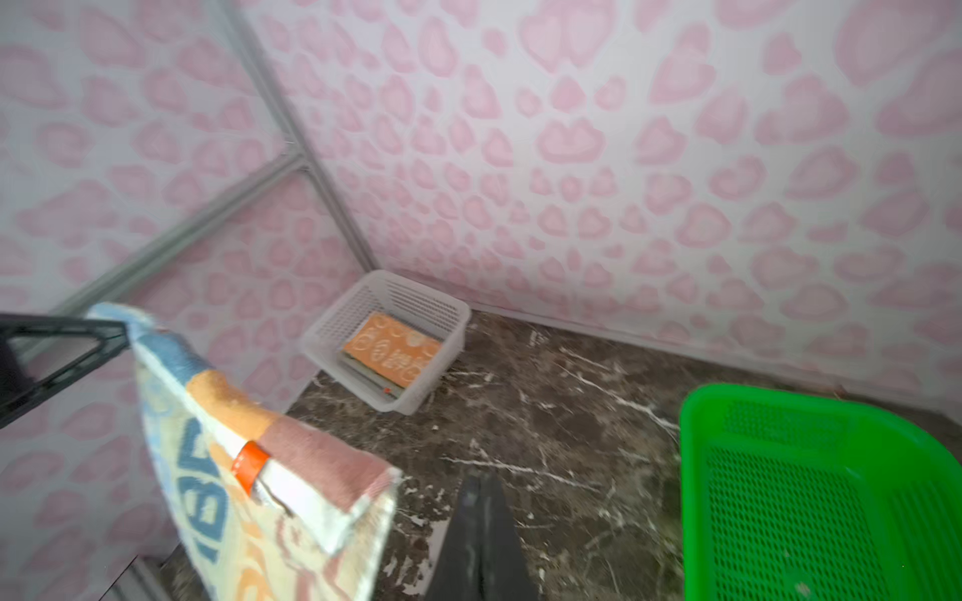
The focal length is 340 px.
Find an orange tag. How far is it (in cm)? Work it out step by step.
Location: (252, 458)
Edges: (239, 483), (258, 445)
Size in the image = √((258 − 239)² + (483 − 445)²) = 42 px
Real size ≈ 2.2 cm
Depth = focal length × real size / size in the image = 340 × 2.2 / 42 = 17.8 cm
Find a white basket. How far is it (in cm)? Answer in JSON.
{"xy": [432, 311], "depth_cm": 79.3}
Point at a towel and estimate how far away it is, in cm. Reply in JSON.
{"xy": [275, 495], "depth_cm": 15.9}
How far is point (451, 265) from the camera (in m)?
0.83
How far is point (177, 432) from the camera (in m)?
0.22
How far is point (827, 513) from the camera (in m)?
0.44
